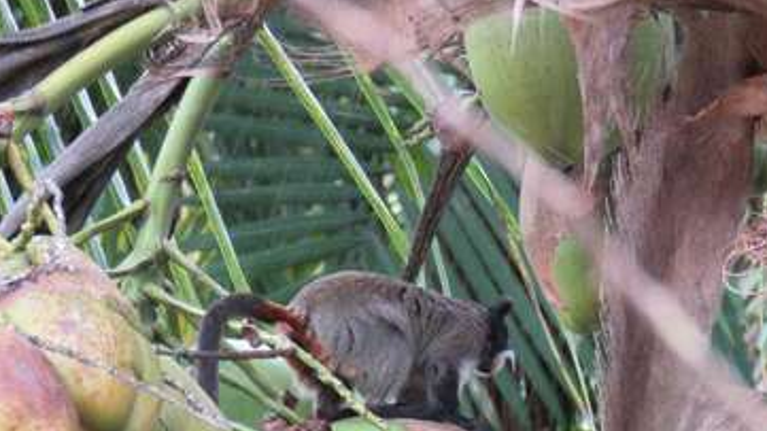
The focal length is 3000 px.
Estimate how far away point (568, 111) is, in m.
2.766
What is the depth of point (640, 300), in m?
2.579
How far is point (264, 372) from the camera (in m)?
2.827
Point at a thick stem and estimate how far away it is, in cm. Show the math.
Location: (177, 158)
Endpoints: (137, 264), (224, 37)
Size in the image = sqrt((224 - 137)**2 + (264 - 37)**2) = 243 px
Physical size ~ 21.7 cm
Depth = focal length * physical size / size in the image = 3000 * 21.7 / 243 = 267.9 cm
